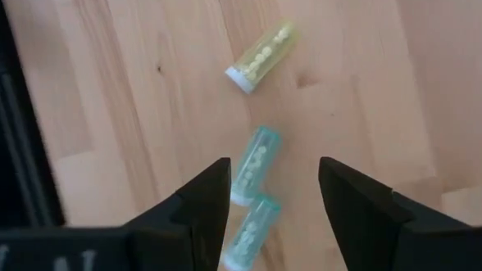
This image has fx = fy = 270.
the teal vial located at (x=256, y=164) side relative to gripper (left/right)	left
the yellow vial located at (x=261, y=56) sideways distance from gripper	left by 0.7 cm
forward gripper travel left to the teal vial located at (x=256, y=164)	10.7 cm
gripper advance to level with the yellow vial located at (x=261, y=56)	13.4 cm
